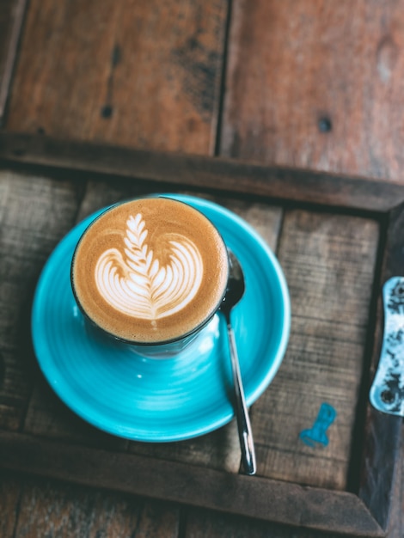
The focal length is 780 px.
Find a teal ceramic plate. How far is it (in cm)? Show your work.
Pixel: (176, 377)
Edge pixels: (45, 375), (290, 315)
Span in pixels = √((290 - 45)² + (375 - 315)²) = 252 px
True span ≈ 14.7 cm
Depth = focal length · true span / span in pixels = 780 · 14.7 / 252 = 45.5 cm
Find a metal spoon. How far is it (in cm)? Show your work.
Pixel: (239, 391)
Edge pixels: (229, 250), (247, 473)
Span in pixels = √((247 - 229)² + (473 - 250)²) = 224 px
True span ≈ 12.9 cm
Depth = focal length · true span / span in pixels = 780 · 12.9 / 224 = 44.9 cm
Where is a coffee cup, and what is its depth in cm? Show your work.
Pixel: (149, 273)
Edge pixels: (149, 356), (151, 198)
Span in pixels = √((151 - 149)² + (356 - 198)²) = 158 px
True span ≈ 8.6 cm
Depth = focal length · true span / span in pixels = 780 · 8.6 / 158 = 42.5 cm
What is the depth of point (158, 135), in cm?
54.7
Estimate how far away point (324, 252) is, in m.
0.49
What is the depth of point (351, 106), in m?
0.55
